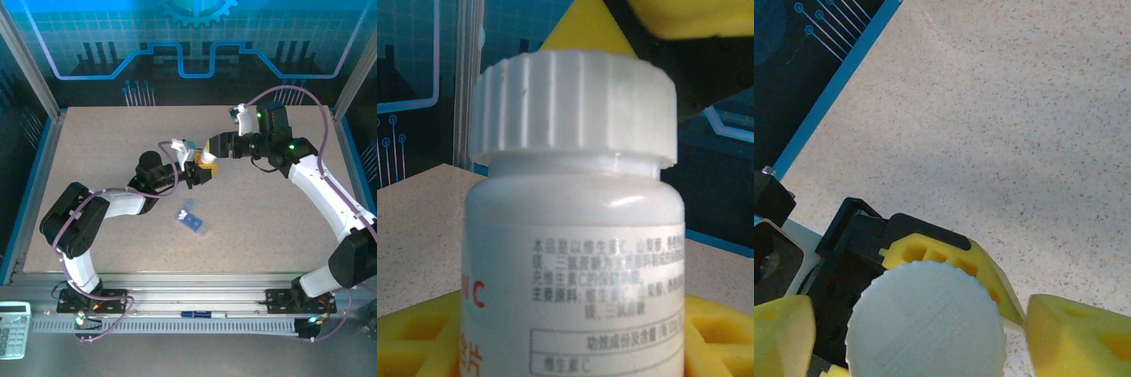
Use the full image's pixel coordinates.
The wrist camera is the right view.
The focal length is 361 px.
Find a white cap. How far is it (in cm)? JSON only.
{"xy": [926, 327], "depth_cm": 9.0}
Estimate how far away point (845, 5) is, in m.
0.735
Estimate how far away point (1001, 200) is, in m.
0.411
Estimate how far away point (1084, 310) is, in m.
0.079
